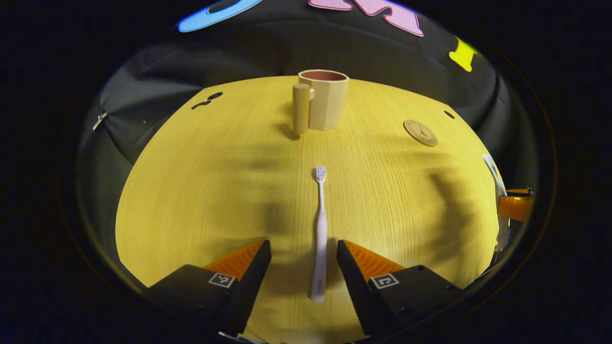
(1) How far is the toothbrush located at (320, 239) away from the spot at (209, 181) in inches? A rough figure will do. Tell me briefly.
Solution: Just about 7 inches.
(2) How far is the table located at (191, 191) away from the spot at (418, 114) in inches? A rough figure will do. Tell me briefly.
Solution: Just about 22 inches.
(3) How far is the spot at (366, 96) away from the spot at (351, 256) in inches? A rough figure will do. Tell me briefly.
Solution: Just about 17 inches.
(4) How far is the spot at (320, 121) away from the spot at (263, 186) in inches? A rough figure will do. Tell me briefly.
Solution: Just about 6 inches.
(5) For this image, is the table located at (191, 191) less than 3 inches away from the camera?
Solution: no
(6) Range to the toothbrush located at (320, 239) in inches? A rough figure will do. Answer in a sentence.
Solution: I'd say 6 inches.
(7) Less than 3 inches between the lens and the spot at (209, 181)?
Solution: no
